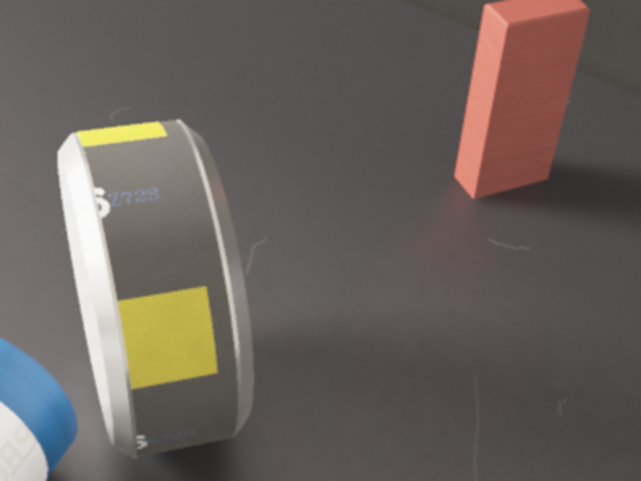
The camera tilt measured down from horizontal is 42 degrees.
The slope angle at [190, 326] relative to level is 60 degrees.
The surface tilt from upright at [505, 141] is 0 degrees.
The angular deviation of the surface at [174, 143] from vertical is 82 degrees.
